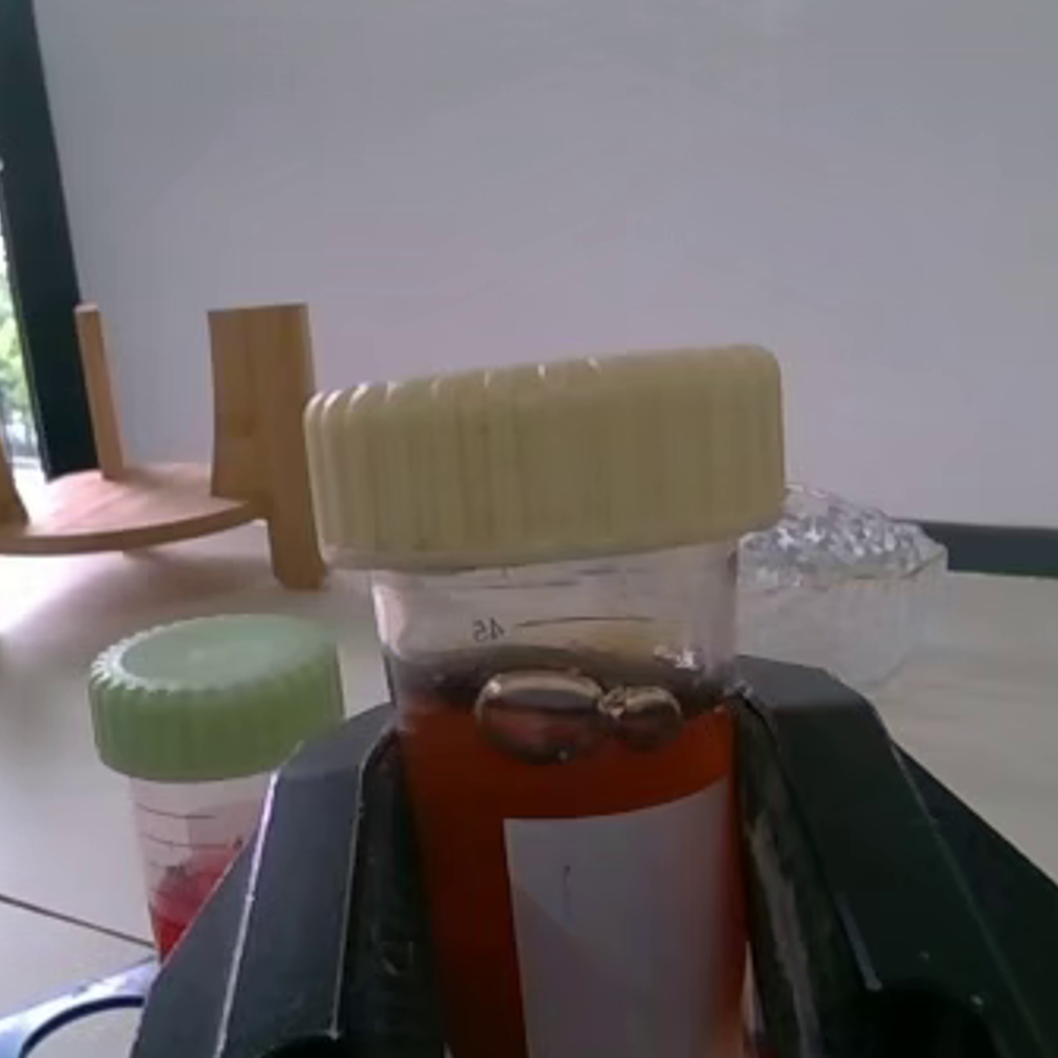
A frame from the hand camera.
### Let me know whether the green cap at 212,697 exceeds 8 cm in width.
no

